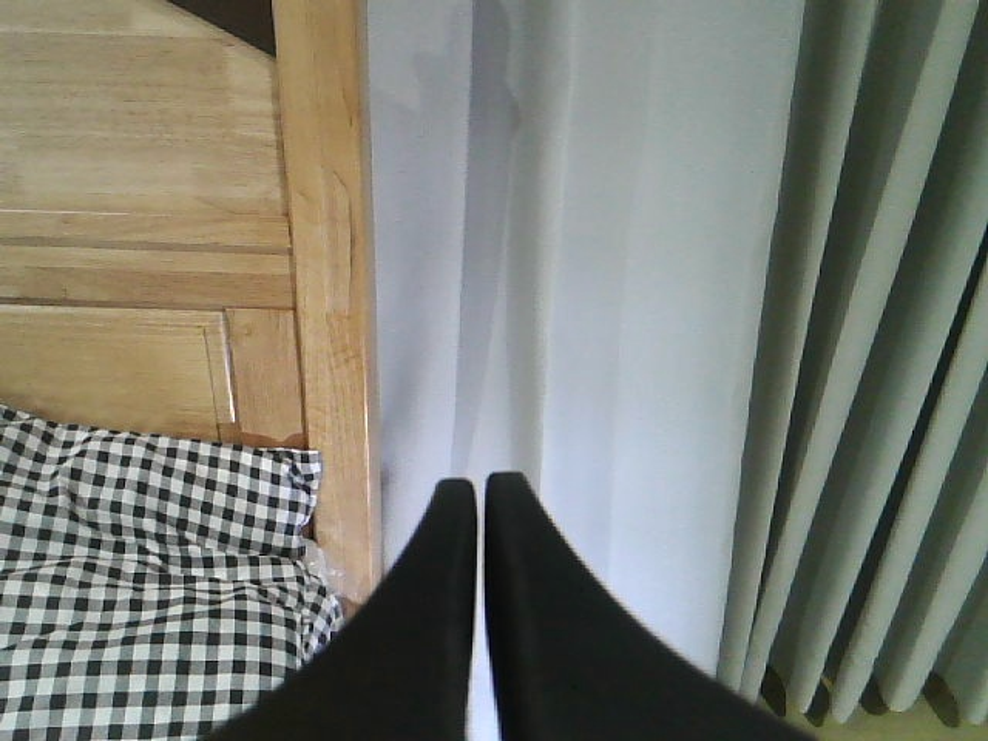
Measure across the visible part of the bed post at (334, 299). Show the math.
Physical size: about 6.8 cm
Edges: (295, 302), (372, 297)
Size in the image = sqrt((372 - 295)^2 + (302 - 297)^2) = 77 px
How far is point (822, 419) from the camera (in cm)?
93.0
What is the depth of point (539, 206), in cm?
71.2
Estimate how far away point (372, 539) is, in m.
0.800
